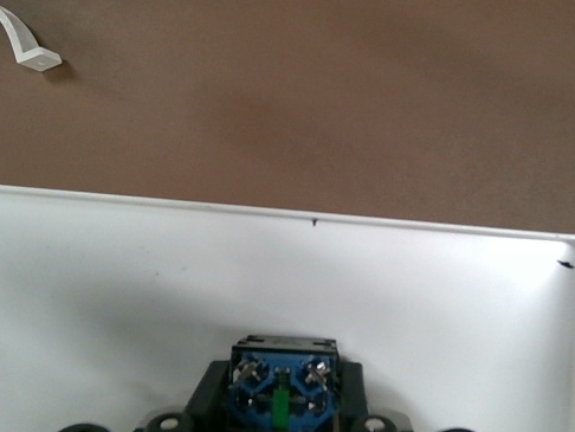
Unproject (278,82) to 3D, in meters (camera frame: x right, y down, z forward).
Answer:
(-0.007, -0.113, 0.389)

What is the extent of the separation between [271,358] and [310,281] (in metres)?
0.048

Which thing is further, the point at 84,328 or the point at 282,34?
the point at 282,34

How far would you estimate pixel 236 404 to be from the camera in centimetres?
13.0

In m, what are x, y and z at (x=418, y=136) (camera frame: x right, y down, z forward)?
(0.107, -0.065, 0.369)

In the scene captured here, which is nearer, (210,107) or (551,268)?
(551,268)

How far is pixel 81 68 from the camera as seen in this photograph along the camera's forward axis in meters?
0.416

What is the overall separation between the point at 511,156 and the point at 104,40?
0.362 meters

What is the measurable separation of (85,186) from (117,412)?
25.5 cm

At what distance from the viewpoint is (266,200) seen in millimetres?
384

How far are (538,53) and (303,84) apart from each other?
194 millimetres

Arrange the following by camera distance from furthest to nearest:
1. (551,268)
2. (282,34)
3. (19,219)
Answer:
1. (282,34)
2. (19,219)
3. (551,268)

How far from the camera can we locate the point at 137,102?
406mm

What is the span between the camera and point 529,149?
0.356 m

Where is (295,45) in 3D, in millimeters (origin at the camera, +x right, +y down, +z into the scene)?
(7, -144, 389)

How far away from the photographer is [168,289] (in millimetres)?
189

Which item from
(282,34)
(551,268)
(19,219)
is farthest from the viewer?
(282,34)

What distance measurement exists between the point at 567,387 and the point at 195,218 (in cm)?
15.4

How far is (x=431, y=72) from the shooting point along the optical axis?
0.371 m

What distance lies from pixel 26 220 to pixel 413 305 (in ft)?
0.519

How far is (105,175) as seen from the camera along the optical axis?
0.406m

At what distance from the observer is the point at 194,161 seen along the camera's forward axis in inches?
15.56
